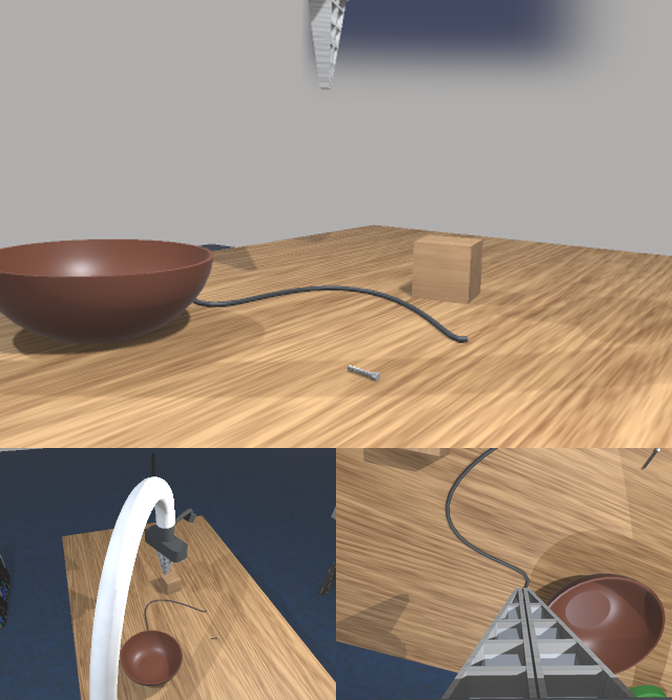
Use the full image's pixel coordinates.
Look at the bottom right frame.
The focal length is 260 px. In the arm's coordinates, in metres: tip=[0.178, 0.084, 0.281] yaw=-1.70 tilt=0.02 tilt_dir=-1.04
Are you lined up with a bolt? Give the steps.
Bolt: pixel (650, 459)
Spot straight below the gripper: (510, 517)
Offset right in the image ≈ 0.158 m
Offset up in the image ≈ 0.063 m
Image right, in the arm's axes = (cos(yaw), sin(yaw)) = (cos(-1.70), sin(-1.70)) = (-0.129, -0.992)
Image up, in the arm's axes = (-sin(yaw), cos(yaw)) = (0.992, -0.129)
Move = offset right * image right + offset up * image up = 0.158 * (-0.129, -0.992) + 0.063 * (0.992, -0.129) = (0.042, -0.165) m
New position = tip + move = (0.178, 0.084) + (0.042, -0.165) = (0.220, -0.081) m
Length of the move = sqrt(0.042^2 + (-0.165)^2) = 0.170 m
Lined up (within 0.02 m)? 0.170 >= 0.02, so no
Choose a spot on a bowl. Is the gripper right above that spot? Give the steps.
Bowl: pixel (611, 617)
Spot straight below the gripper: (510, 517)
Offset right in the image ≈ 0.151 m
Offset up in the image ≈ -0.153 m
Image right, in the arm's axes = (cos(yaw), sin(yaw)) = (cos(-1.70), sin(-1.70)) = (-0.129, -0.992)
Image up, in the arm's axes = (-sin(yaw), cos(yaw)) = (0.992, -0.129)
Move = offset right * image right + offset up * image up = 0.151 * (-0.129, -0.992) + (-0.153) * (0.992, -0.129) = (-0.171, -0.130) m
New position = tip + move = (0.178, 0.084) + (-0.171, -0.130) = (0.007, -0.046) m
Length of the move = sqrt((-0.171)^2 + (-0.130)^2) = 0.215 m
Lined up (within 0.02 m)? 0.215 >= 0.02, so no
